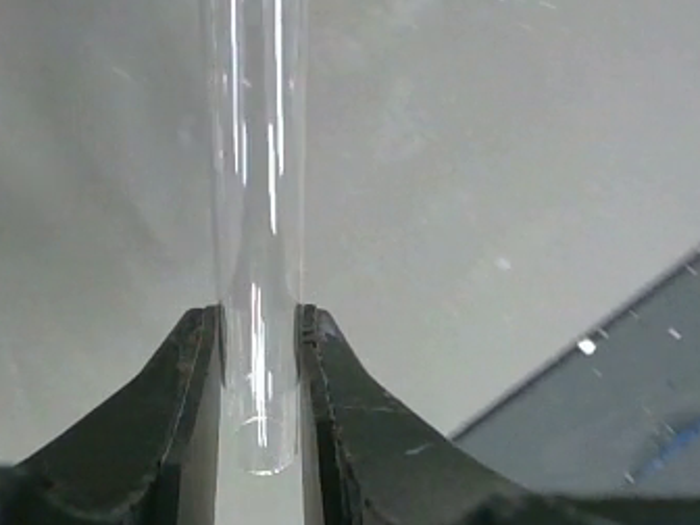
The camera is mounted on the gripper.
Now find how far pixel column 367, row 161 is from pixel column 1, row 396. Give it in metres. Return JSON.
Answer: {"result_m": 0.104}
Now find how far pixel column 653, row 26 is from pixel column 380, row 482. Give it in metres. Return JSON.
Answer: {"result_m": 0.181}
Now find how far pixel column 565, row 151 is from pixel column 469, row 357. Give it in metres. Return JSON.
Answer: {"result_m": 0.064}
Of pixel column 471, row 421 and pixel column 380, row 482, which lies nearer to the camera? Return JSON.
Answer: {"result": "pixel column 380, row 482"}
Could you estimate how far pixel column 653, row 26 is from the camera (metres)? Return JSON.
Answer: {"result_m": 0.218}
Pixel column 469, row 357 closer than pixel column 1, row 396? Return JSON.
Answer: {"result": false}
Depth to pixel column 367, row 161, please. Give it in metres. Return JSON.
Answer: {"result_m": 0.200}
